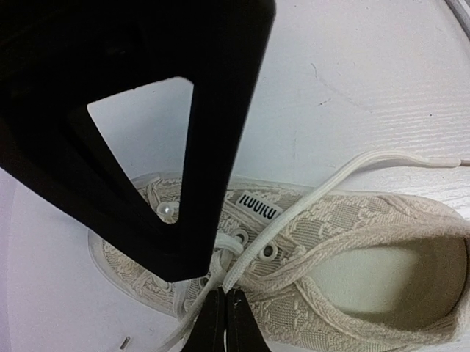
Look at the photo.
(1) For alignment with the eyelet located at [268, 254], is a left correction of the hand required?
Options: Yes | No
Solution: No
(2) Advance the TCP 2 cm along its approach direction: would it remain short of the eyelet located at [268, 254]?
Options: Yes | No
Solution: No
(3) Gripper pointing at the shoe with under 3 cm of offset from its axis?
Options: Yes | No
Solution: No
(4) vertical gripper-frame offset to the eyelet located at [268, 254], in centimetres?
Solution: 1.6 cm up.
